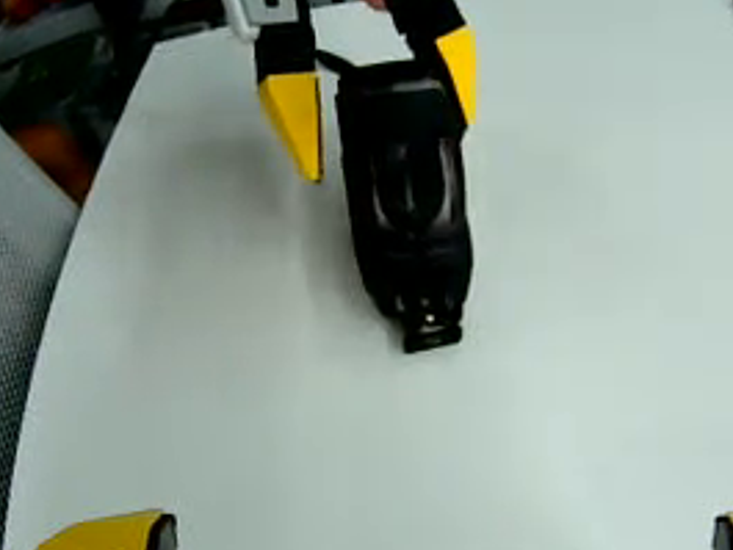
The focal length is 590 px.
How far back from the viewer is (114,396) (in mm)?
227

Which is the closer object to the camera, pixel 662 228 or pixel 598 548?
pixel 598 548

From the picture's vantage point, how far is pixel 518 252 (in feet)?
0.840

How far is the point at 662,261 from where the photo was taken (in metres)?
0.241

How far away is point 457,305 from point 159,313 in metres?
0.134

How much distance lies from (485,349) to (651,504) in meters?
0.087

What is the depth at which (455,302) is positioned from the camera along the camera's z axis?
22.4cm

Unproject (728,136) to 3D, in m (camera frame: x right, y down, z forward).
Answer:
(0.218, -0.082, 0.299)

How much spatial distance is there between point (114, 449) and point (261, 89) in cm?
16.2

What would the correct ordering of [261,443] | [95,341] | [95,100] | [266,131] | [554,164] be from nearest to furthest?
1. [261,443]
2. [95,341]
3. [554,164]
4. [266,131]
5. [95,100]

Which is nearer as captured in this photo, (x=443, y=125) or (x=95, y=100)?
(x=443, y=125)

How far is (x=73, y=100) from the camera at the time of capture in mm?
1230

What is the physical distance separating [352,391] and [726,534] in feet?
0.477

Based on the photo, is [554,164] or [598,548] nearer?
[598,548]

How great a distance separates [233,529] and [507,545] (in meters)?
0.090

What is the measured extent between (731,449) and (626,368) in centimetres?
5.2

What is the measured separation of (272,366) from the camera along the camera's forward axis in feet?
0.754

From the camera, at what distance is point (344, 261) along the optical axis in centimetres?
26.5

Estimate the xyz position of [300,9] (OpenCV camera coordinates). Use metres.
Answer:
(-0.031, -0.113, 0.233)

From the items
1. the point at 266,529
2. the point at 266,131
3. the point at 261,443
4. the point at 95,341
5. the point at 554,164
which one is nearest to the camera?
the point at 266,529

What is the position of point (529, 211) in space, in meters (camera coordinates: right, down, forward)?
(0.078, -0.030, 0.273)

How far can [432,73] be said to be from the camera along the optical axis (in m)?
0.199

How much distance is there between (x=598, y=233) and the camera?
0.847 feet
